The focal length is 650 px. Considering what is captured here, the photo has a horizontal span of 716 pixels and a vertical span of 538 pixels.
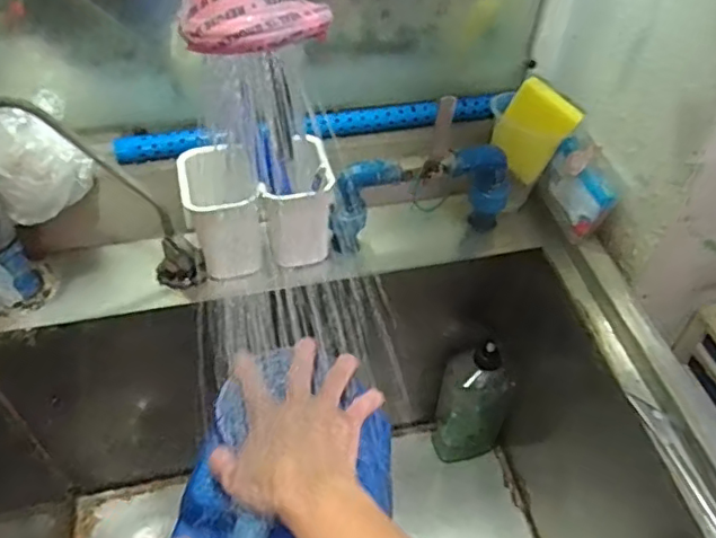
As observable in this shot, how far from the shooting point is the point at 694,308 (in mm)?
783

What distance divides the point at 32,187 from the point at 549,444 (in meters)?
0.788

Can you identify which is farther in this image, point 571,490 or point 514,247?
point 571,490

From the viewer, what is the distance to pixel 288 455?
1.553 ft

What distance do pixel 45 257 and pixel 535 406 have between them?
725 mm

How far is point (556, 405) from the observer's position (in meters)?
1.004

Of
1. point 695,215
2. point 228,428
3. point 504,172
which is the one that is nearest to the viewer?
point 228,428

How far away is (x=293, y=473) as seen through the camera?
1.510 ft

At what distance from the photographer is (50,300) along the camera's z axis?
685mm

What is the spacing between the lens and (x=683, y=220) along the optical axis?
2.056 ft

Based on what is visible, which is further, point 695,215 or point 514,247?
point 514,247

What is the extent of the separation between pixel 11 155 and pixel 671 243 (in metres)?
0.651

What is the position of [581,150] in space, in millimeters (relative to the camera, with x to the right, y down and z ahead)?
(248, -131, 710)

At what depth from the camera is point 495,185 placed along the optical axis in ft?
2.315

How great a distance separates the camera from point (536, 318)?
817 millimetres

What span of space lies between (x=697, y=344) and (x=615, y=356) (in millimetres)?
227

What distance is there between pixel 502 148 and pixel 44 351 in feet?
2.411

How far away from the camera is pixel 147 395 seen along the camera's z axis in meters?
1.075

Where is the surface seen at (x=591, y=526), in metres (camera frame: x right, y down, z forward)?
(0.333, 0.366, 0.924)

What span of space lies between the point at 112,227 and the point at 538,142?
1.567 feet

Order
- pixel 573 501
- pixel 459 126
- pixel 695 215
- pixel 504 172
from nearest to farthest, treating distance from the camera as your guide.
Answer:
1. pixel 695 215
2. pixel 504 172
3. pixel 459 126
4. pixel 573 501

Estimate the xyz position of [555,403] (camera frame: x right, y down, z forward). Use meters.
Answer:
(0.307, 0.208, 1.005)
